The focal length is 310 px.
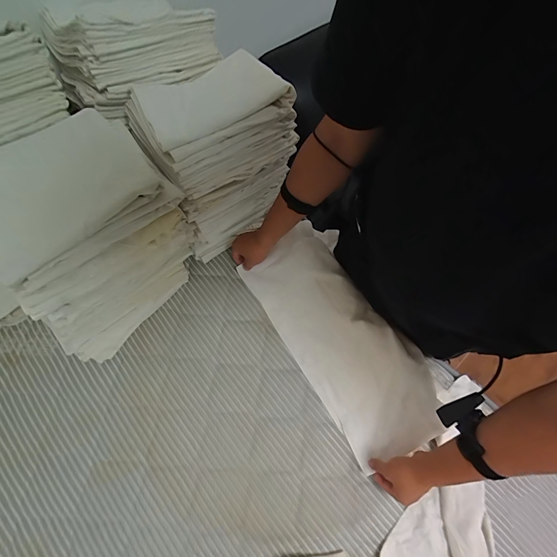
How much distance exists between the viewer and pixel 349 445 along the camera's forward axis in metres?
0.651

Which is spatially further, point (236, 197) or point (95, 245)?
point (236, 197)

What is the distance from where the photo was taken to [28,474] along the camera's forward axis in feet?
1.932

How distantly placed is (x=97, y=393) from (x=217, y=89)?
26.45 inches

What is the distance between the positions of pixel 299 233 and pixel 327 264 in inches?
3.93

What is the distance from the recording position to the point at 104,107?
1.878 ft

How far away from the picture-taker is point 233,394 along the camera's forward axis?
0.685m

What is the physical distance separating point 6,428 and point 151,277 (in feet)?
1.319

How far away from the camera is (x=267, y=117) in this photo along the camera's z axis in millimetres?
567

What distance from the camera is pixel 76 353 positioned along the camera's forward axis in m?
0.634

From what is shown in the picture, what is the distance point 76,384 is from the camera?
2.113ft

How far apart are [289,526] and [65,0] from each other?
1.077m

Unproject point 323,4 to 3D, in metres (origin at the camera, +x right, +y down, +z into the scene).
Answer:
(0.127, -0.778, 0.883)

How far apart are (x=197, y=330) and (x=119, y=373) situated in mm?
182

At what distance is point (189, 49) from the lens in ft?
2.009

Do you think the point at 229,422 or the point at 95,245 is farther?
the point at 229,422

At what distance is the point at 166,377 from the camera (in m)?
0.671

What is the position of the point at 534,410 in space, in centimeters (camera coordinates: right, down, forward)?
(31.7, 16.3, 38.5)

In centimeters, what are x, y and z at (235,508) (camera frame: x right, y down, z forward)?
(-8.4, 45.0, 60.7)

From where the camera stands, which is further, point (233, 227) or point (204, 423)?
point (233, 227)

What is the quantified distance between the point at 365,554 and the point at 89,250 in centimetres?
71.9
